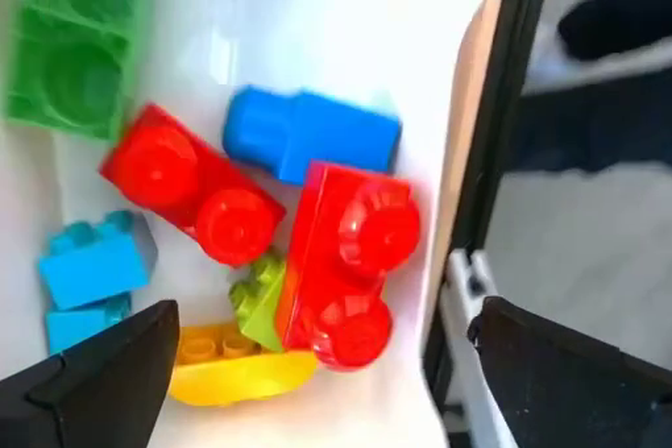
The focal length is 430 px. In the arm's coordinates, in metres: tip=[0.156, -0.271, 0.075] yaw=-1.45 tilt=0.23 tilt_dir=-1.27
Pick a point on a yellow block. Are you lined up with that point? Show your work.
Yellow block: at (227, 370)
Spot straight below the gripper: (298, 276)
Error right in the image ≈ -0.023 m
Error up in the image ≈ -0.045 m
Image right, in the arm's axes = (cos(yaw), sin(yaw)) = (cos(-1.45), sin(-1.45)) = (0.121, -0.993)
Image up, in the arm's axes = (-sin(yaw), cos(yaw)) = (0.993, 0.121)
Move = error right × image right + error up × image up = -0.023 × (0.121, -0.993) + (-0.045) × (0.993, 0.121) = (-0.047, 0.017) m
Goal = tip + move = (0.156, -0.271) + (-0.047, 0.017) = (0.109, -0.254) m
Length of the move = √((-0.047)² + 0.017²) = 0.050 m
Lined up (within 0.02 m)? 0.050 ≥ 0.02, so no
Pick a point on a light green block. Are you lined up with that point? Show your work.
Light green block: at (253, 294)
Spot straight below the gripper: (298, 276)
Error right in the image ≈ -0.010 m
Error up in the image ≈ -0.018 m
Image right, in the arm's axes = (cos(yaw), sin(yaw)) = (cos(-1.45), sin(-1.45)) = (0.121, -0.993)
Image up, in the arm's axes = (-sin(yaw), cos(yaw)) = (0.993, 0.121)
Move = error right × image right + error up × image up = -0.010 × (0.121, -0.993) + (-0.018) × (0.993, 0.121) = (-0.019, 0.008) m
Goal = tip + move = (0.156, -0.271) + (-0.019, 0.008) = (0.137, -0.263) m
Length of the move = √((-0.019)² + 0.008²) = 0.021 m
Lined up (within 0.02 m)? 0.021 ≥ 0.02, so no
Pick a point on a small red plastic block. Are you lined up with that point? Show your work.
Small red plastic block: at (169, 171)
Spot straight below the gripper: (298, 276)
Error right in the image ≈ -0.037 m
Error up in the image ≈ 0.032 m
Image right, in the arm's axes = (cos(yaw), sin(yaw)) = (cos(-1.45), sin(-1.45)) = (0.121, -0.993)
Image up, in the arm's axes = (-sin(yaw), cos(yaw)) = (0.993, 0.121)
Move = error right × image right + error up × image up = -0.037 × (0.121, -0.993) + 0.032 × (0.993, 0.121) = (0.027, 0.041) m
Goal = tip + move = (0.156, -0.271) + (0.027, 0.041) = (0.183, -0.230) m
Length of the move = √(0.027² + 0.041²) = 0.049 m
Lined up (within 0.02 m)? 0.049 ≥ 0.02, so no
